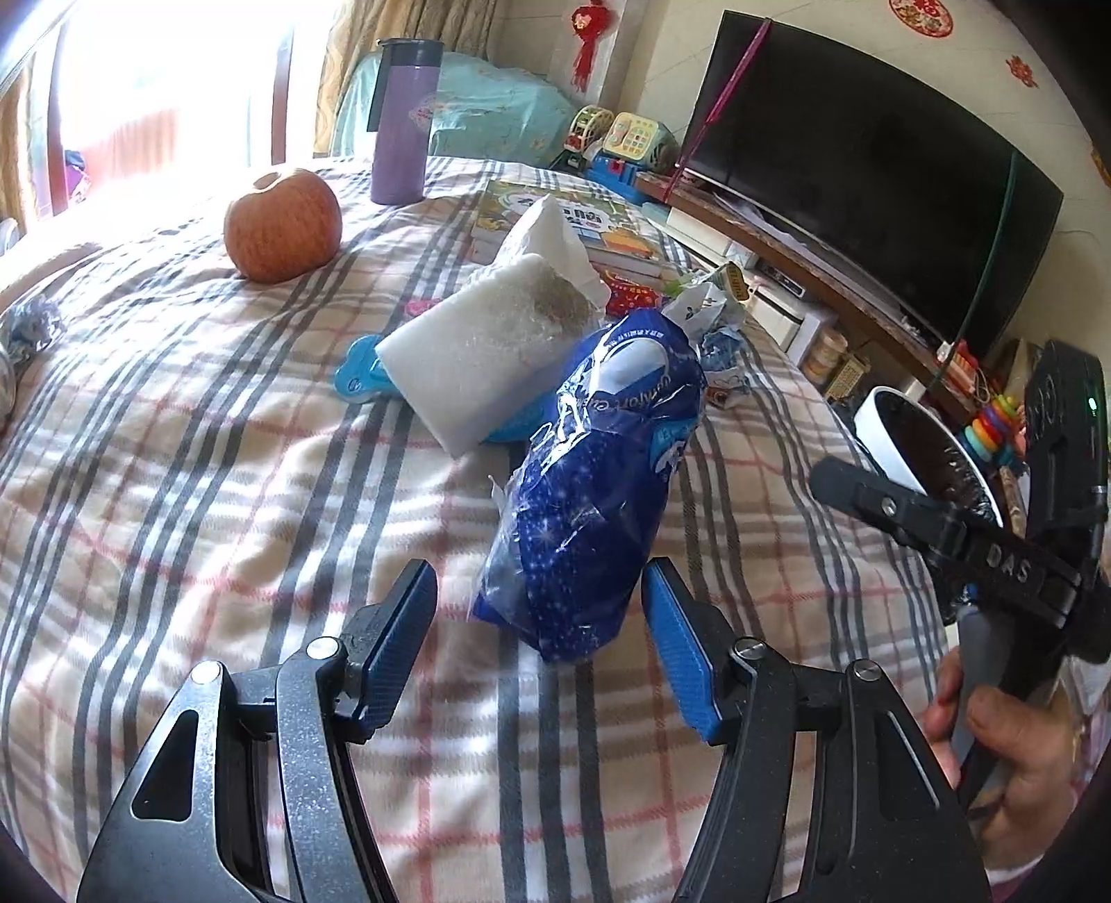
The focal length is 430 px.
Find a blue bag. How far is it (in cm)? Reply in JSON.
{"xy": [598, 480], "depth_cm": 11.5}
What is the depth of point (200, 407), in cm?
16.0
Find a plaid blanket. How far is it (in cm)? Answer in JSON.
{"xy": [209, 487], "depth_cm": 14.0}
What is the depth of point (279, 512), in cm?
14.1
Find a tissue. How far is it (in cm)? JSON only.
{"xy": [549, 237], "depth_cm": 19.3}
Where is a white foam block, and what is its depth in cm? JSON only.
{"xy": [480, 355], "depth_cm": 14.9}
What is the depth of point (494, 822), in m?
0.091
